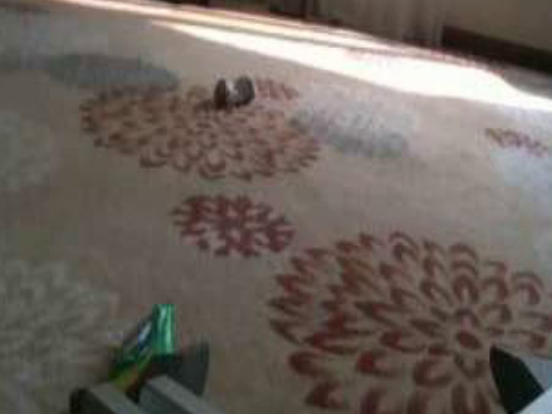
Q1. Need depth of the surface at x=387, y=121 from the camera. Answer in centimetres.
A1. It's about 170.8 cm away.

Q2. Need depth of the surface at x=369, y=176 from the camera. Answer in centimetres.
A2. It's about 131.6 cm away.

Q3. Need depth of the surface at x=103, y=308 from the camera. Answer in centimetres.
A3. It's about 77.4 cm away.

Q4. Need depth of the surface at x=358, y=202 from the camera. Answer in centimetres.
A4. It's about 118.4 cm away.

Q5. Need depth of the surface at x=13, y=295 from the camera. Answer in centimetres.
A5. It's about 76.7 cm away.

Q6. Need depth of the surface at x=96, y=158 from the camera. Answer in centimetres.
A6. It's about 115.7 cm away.

